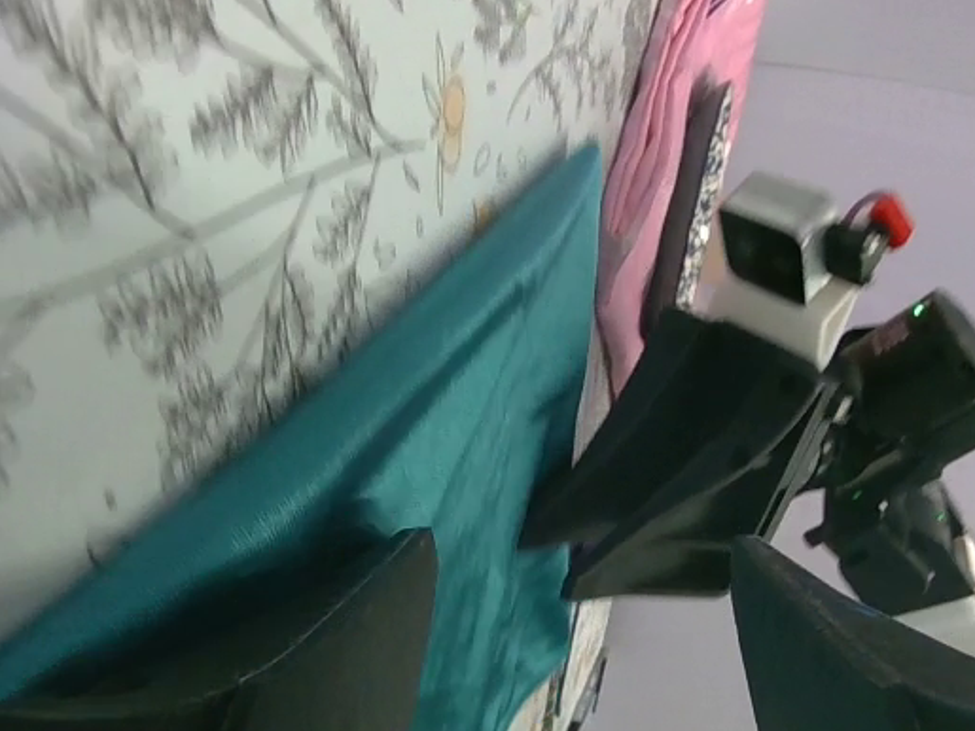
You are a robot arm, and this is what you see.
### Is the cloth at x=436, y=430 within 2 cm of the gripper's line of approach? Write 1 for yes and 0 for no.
0

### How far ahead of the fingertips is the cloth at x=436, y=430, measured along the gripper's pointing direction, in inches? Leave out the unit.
1.0

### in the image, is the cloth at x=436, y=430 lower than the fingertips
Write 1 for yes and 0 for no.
0

